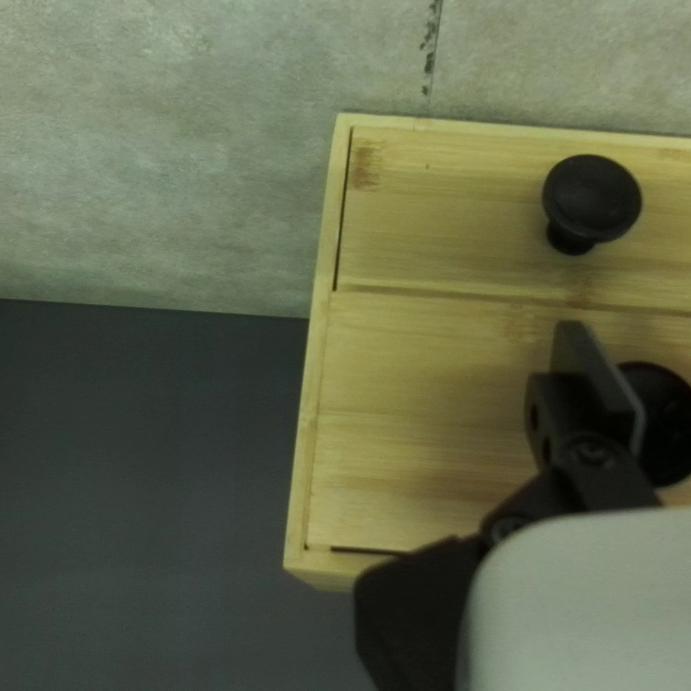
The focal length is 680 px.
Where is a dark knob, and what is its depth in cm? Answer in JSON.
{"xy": [590, 192], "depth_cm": 21.1}
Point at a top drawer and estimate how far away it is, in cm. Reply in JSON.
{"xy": [444, 219], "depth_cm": 23.4}
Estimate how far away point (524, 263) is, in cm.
22.8
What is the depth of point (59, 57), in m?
0.24
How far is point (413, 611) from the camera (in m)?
0.10
